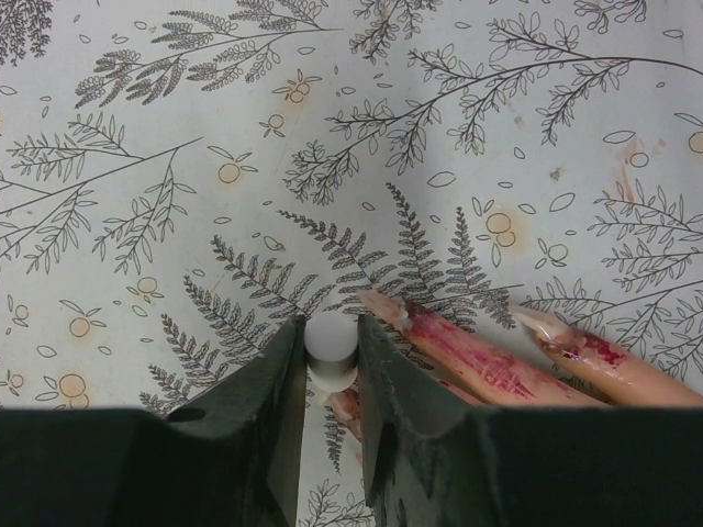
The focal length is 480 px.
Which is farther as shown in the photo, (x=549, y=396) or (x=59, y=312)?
(x=59, y=312)

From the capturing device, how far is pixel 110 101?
0.192m

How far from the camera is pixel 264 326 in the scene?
0.184 meters

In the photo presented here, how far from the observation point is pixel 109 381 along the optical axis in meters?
0.187

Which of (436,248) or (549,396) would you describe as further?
(436,248)

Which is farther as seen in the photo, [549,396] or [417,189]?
[417,189]

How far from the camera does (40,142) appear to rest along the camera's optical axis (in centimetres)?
19.3

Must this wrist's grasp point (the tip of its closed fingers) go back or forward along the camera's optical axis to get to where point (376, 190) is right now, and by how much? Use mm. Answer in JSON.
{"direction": "forward", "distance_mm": 35}

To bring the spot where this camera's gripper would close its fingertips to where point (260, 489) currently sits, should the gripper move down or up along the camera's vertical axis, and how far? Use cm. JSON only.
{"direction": "down", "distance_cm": 1.7}

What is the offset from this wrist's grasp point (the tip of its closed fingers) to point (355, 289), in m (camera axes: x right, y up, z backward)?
(0.008, 0.010, -0.034)

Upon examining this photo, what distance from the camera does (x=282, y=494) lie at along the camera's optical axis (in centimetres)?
10.4

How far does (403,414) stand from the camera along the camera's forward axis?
0.244 feet

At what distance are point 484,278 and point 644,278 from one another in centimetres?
5.7

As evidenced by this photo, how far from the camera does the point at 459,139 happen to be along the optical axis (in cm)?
18.3

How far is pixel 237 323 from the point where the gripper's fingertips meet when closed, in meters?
0.053

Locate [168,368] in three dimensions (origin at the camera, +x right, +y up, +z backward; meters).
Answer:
(-0.073, -0.042, -0.186)

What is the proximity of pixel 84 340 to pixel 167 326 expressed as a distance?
3.6 centimetres

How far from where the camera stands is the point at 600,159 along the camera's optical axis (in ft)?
0.589

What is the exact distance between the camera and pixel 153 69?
0.192 metres

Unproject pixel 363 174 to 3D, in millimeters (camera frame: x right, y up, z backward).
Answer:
(4, 35, -185)

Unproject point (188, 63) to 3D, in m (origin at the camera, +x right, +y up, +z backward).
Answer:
(-0.066, 0.082, -0.191)

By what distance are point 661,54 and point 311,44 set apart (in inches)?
5.19

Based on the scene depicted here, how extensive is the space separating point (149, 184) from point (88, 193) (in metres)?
0.027

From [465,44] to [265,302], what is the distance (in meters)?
0.126

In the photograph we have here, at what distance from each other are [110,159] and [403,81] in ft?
0.402
